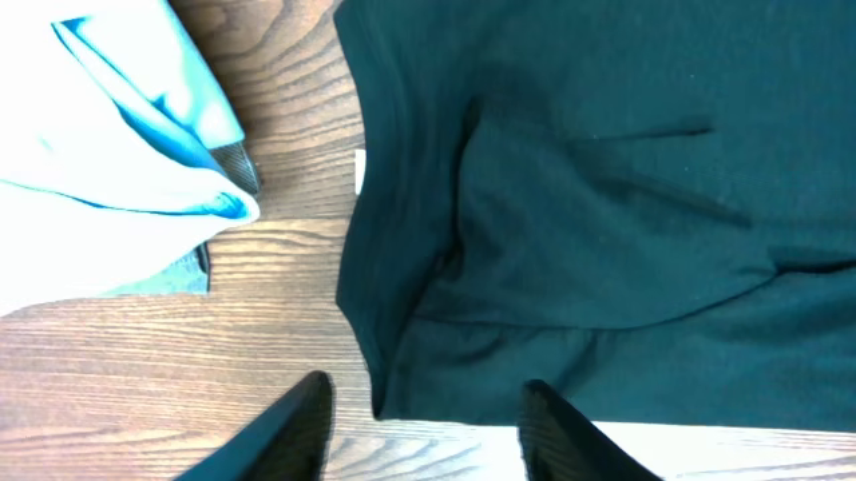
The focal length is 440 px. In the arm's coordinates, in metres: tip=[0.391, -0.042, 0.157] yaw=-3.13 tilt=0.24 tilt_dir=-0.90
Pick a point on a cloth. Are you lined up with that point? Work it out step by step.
Cloth: at (121, 194)
Going straight down, the gripper lands at: (469, 228)
Gap right in the image ≈ -0.129 m
Gap up in the image ≈ 0.030 m
Image right, in the arm's axes = (cos(yaw), sin(yaw)) = (cos(-3.13), sin(-3.13)) = (-1.000, -0.012)
Image up, in the arm's axes = (-sin(yaw), cos(yaw)) = (0.012, -1.000)
Move = gap right · image right + gap up · image up = -0.129 · (-1.000, -0.012) + 0.030 · (0.012, -1.000) = (0.129, -0.028) m
Target = tip + move = (0.391, -0.042) + (0.129, -0.028) = (0.520, -0.070) m
Distance to move = √(0.129² + (-0.028)²) = 0.132 m
Lined up (within 0.02 m)? 0.132 ≥ 0.02, so no
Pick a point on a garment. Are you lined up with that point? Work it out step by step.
Garment: at (602, 245)
Going straight down, the gripper lands at: (469, 228)
Gap right in the image ≈ 0.073 m
Gap up in the image ≈ -0.006 m
Image right, in the arm's axes = (cos(yaw), sin(yaw)) = (cos(-3.13), sin(-3.13)) = (-1.000, -0.012)
Image up, in the arm's axes = (-sin(yaw), cos(yaw)) = (0.012, -1.000)
Move = gap right · image right + gap up · image up = 0.073 · (-1.000, -0.012) + (-0.006) · (0.012, -1.000) = (-0.073, 0.005) m
Target = tip + move = (0.391, -0.042) + (-0.073, 0.005) = (0.318, -0.037) m
Distance to move = √((-0.073)² + 0.005²) = 0.073 m
Lined up (within 0.02 m)? 0.073 ≥ 0.02, so no
